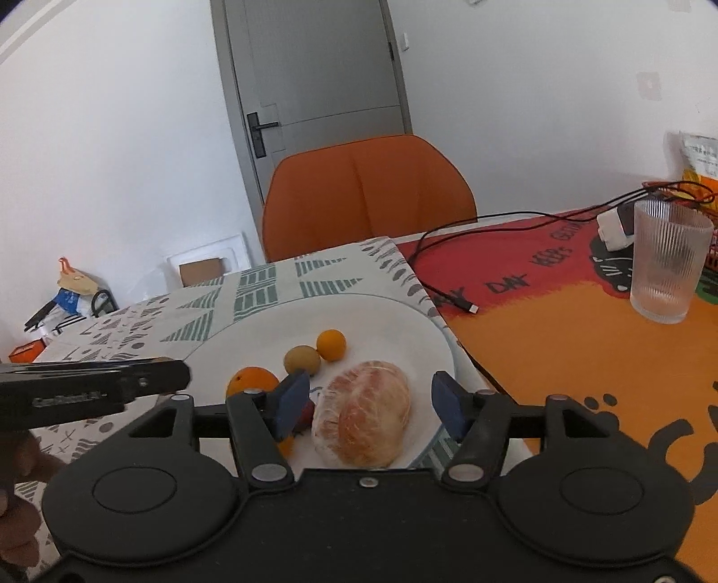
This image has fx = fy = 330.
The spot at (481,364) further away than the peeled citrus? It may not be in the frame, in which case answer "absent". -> yes
